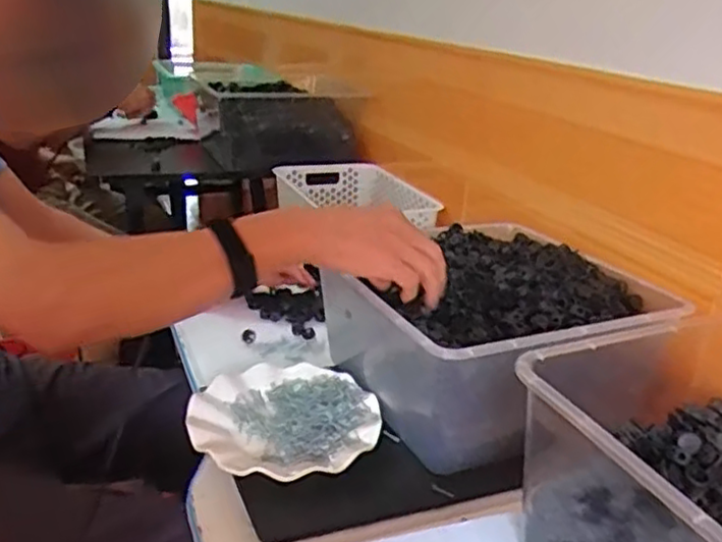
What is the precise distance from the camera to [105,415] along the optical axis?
950 mm

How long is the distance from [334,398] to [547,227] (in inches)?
17.95

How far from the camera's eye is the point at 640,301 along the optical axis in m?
0.74

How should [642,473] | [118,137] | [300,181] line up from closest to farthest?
[642,473]
[300,181]
[118,137]

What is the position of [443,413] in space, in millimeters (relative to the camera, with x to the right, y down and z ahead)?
(71, 123, 619)

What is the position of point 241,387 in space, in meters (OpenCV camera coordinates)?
(-0.124, 0.121, 0.736)

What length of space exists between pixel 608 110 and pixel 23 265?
750mm

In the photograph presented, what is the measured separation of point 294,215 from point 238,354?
27.8 cm

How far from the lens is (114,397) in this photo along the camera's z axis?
0.94 metres

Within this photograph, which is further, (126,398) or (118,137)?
(118,137)

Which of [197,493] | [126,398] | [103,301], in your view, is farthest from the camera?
[126,398]

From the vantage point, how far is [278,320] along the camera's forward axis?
0.93 m

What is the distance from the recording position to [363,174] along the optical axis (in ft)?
4.39

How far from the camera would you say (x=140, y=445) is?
3.335 ft

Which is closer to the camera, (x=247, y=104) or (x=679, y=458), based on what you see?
(x=679, y=458)

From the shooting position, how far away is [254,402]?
72.4 cm

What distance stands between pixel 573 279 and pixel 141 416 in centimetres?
62.0

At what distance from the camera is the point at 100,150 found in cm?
140.1

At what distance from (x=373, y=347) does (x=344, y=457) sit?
0.19 meters

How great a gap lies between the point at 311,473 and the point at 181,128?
109.1 cm

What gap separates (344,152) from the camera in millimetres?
1379

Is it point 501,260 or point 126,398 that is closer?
point 501,260

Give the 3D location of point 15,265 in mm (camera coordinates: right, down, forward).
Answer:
(-268, -4, 544)
